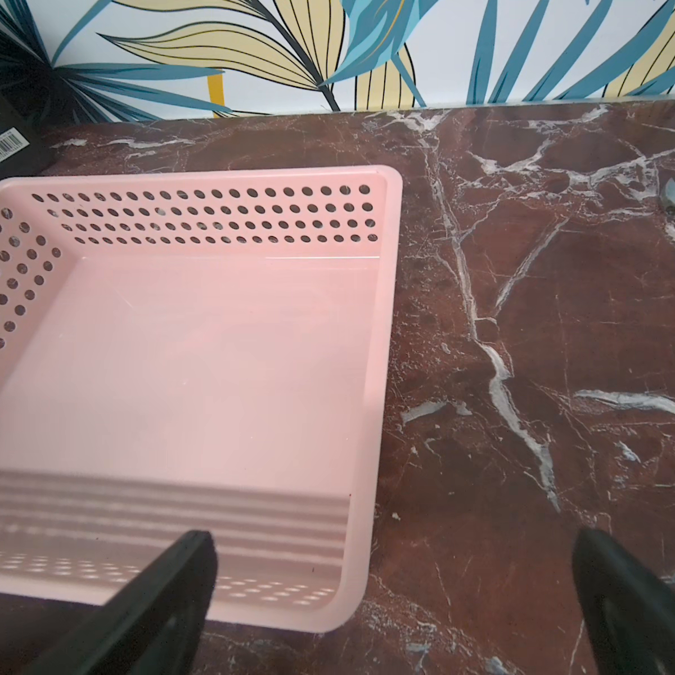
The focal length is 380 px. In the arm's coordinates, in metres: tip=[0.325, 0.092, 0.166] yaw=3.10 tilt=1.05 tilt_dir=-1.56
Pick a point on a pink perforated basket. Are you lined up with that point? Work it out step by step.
Pink perforated basket: at (125, 357)
Going straight down, the gripper lands at: (415, 579)
Gap right in the picture ~ -0.236 m
Gap up in the picture ~ 0.144 m
Picture right, in the arm's axes = (cos(yaw), sin(yaw)) = (cos(3.10), sin(3.10)) = (-0.999, 0.042)
Picture up, in the arm's axes = (-sin(yaw), cos(yaw)) = (-0.042, -0.999)
Move = gap right * picture right + gap up * picture up = -0.236 * (-0.999, 0.042) + 0.144 * (-0.042, -0.999) = (0.230, -0.154) m
Goal = tip + move = (0.325, 0.092) + (0.230, -0.154) = (0.555, -0.062) m
Length of the move = sqrt(0.230**2 + (-0.154)**2) = 0.277 m
Lined up (within 0.02 m)? 0.277 >= 0.02, so no
